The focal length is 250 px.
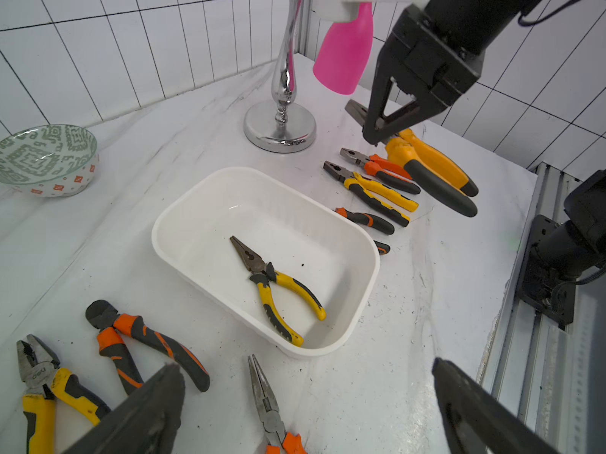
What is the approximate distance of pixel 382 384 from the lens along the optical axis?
0.909ft

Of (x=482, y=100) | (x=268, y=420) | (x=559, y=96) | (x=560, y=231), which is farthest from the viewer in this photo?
(x=482, y=100)

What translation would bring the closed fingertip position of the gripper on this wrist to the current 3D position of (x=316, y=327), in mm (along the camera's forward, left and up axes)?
(206, -17, -60)

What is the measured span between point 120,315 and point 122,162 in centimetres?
25.5

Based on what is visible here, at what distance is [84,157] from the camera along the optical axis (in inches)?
15.09

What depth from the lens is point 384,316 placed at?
32.2cm

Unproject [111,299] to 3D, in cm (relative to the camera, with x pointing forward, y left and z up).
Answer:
(28.6, 21.6, -7.7)

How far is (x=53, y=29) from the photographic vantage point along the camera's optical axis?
0.38 meters

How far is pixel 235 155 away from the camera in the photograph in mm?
455

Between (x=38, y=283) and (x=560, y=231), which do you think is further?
(x=560, y=231)

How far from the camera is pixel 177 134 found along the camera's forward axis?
465 mm

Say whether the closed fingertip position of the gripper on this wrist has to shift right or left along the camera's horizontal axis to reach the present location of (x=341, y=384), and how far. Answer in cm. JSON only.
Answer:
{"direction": "right", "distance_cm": 4.2}

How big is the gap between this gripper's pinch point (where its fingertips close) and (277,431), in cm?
18.2

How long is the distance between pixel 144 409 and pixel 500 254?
49.8 cm

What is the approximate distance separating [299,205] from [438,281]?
0.730 ft

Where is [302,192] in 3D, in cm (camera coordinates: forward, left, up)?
(42.4, -0.1, 5.4)

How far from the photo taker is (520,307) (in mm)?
361

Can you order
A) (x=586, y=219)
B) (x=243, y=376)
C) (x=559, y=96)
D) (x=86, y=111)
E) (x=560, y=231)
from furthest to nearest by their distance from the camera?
(x=559, y=96)
(x=86, y=111)
(x=560, y=231)
(x=586, y=219)
(x=243, y=376)

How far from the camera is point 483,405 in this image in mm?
69

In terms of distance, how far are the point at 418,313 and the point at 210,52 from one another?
65.0 centimetres

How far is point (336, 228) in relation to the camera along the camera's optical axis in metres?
0.33

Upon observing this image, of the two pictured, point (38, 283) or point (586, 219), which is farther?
point (586, 219)

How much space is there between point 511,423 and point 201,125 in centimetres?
54.4

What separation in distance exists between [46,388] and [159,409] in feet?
0.81

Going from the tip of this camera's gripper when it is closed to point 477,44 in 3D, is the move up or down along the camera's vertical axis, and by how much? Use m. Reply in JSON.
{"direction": "up", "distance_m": 0.160}

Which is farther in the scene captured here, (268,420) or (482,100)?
(482,100)

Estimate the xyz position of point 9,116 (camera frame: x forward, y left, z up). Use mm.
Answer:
(391, 453, 160)
